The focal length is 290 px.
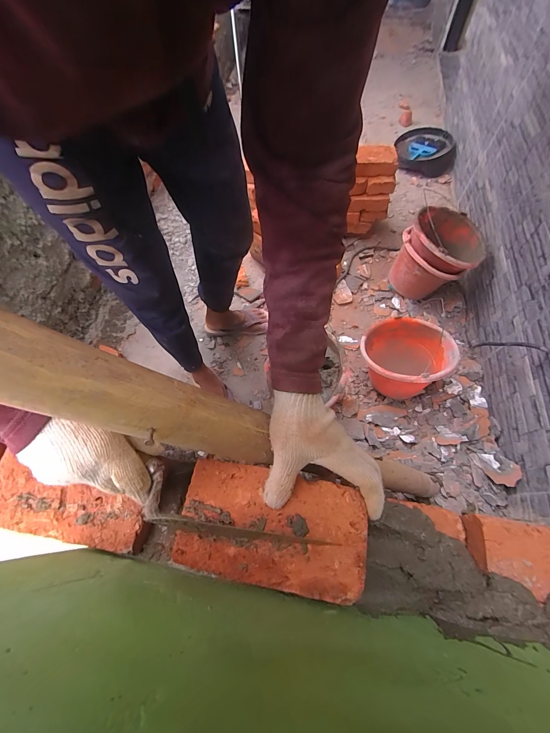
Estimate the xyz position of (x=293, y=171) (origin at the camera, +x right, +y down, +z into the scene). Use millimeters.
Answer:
(17, -177, 266)

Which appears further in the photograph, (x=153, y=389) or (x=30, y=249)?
(x=30, y=249)

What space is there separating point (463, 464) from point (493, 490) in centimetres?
8.4

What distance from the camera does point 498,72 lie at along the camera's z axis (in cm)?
110.7

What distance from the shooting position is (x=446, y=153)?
143.0 cm

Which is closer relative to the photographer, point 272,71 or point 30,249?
point 272,71

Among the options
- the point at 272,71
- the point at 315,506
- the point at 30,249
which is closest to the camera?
the point at 272,71

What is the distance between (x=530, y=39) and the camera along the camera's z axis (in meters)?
0.93

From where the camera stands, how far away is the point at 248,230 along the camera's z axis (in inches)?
26.15

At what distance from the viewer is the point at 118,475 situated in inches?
10.24

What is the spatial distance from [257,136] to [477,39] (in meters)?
1.85

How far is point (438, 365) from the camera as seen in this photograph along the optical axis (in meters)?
0.85

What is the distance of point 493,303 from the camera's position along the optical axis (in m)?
0.94

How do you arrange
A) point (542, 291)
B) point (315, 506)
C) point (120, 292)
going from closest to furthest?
point (315, 506), point (120, 292), point (542, 291)

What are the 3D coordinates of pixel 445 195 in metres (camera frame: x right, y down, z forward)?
(0.818, -0.820, 1.410)

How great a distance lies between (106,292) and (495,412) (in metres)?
1.38

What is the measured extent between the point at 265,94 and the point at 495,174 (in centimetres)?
119.8

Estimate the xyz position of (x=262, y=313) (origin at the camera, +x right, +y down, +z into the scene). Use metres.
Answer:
(-0.046, -0.193, 1.077)

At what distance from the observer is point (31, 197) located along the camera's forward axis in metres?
0.42

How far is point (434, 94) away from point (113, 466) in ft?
8.35

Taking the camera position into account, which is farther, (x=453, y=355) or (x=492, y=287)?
(x=492, y=287)

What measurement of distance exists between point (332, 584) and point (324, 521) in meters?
0.05

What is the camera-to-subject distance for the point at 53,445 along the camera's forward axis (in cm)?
24.8
